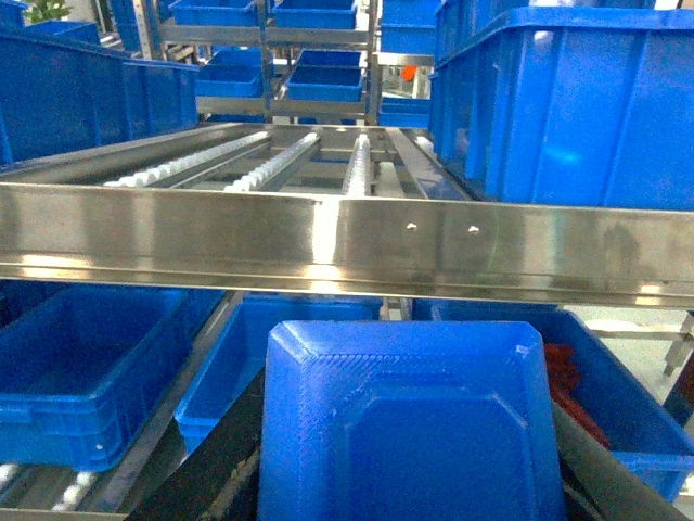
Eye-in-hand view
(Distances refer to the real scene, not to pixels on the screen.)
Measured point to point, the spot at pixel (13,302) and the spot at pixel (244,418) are 130.6 centimeters apart.
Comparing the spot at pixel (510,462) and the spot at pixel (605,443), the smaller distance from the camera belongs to the spot at pixel (510,462).
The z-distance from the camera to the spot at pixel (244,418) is 6.9 centimeters.
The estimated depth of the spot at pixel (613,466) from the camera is 7.4 centimeters.
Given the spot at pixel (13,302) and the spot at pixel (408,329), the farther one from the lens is the spot at pixel (13,302).
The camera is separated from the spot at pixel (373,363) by 6.4 centimeters.
